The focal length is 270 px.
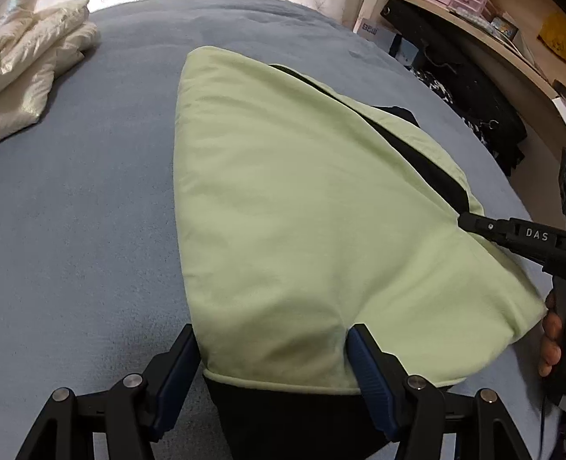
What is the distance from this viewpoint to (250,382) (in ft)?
0.308

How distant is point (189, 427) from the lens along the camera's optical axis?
10.0cm

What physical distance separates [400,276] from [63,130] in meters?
0.333

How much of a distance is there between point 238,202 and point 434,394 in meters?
0.116

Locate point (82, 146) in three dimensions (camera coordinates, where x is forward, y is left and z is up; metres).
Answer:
(0.184, 0.180, 0.083)

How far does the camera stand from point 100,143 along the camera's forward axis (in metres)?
0.190

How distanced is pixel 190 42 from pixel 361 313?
48.6cm

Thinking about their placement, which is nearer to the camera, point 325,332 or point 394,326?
point 325,332

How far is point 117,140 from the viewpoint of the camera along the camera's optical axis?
196 mm

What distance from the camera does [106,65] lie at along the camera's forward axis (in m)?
0.282

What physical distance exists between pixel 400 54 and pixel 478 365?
4.094 feet

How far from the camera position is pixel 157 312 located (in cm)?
13.0

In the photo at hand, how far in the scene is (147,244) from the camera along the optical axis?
151 mm

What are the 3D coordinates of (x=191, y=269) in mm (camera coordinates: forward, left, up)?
(112, 41, -17)

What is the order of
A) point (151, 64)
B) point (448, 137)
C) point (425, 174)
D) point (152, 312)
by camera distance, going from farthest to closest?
point (448, 137), point (151, 64), point (425, 174), point (152, 312)

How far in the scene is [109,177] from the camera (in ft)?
0.566

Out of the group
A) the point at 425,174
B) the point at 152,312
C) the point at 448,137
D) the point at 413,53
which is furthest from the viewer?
the point at 413,53

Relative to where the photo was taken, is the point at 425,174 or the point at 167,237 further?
the point at 425,174

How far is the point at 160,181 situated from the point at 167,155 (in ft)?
0.097

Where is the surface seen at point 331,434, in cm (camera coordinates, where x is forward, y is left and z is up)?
(10.1, -2.6, -10.0)

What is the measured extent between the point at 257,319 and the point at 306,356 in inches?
1.04

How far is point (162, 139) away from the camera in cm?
20.7

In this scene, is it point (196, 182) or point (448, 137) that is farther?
point (448, 137)
